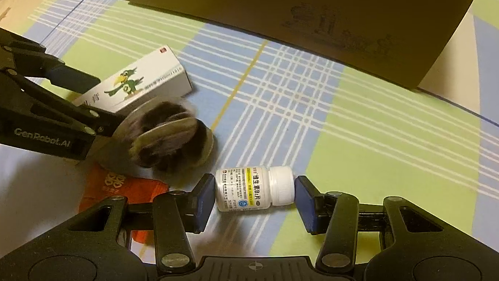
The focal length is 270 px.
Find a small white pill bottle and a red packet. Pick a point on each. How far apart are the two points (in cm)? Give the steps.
Small white pill bottle: pixel (242, 188), depth ≈ 14.1 cm
Red packet: pixel (104, 183), depth ≈ 16.4 cm
Offset across the image ≈ 9.8 cm
Depth offset = 16.4 - 14.1 = 2.3 cm
Distance = √(offset across the image² + depth offset²) = √(9.8² + 2.3²) = 10.1 cm
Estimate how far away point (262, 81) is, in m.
0.229
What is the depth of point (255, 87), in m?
0.226
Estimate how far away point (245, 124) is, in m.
0.210
